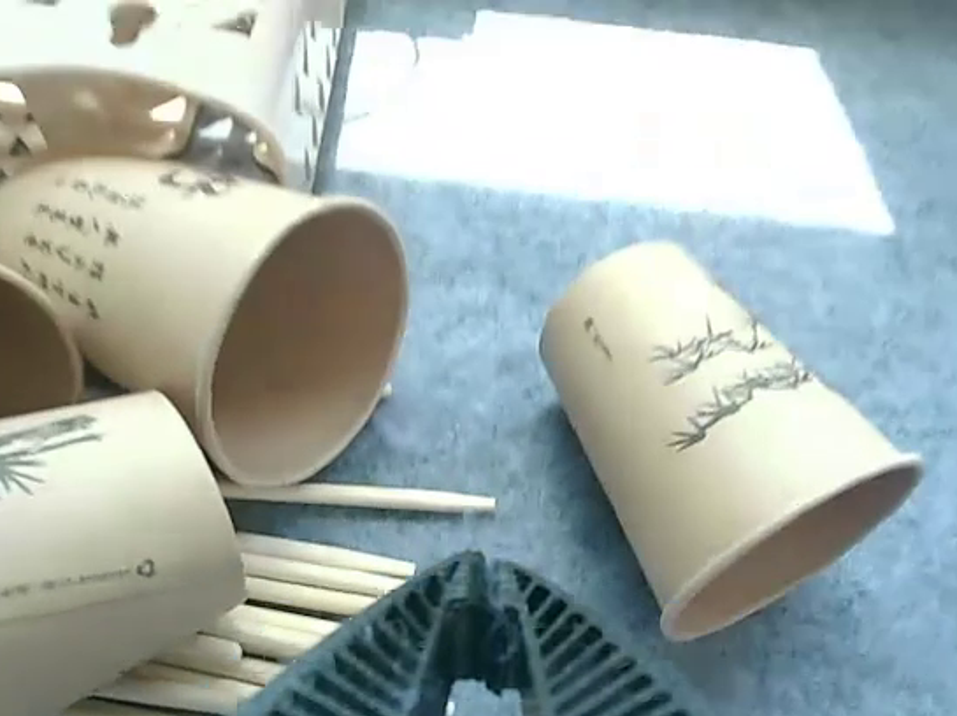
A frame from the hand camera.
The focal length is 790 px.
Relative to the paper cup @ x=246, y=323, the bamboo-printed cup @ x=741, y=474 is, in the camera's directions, 5.1 in right, 1.6 in down and 2.2 in back.
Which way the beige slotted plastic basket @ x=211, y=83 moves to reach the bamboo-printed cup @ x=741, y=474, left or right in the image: right.
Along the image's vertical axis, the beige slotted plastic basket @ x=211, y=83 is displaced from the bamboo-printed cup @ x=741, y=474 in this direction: up.
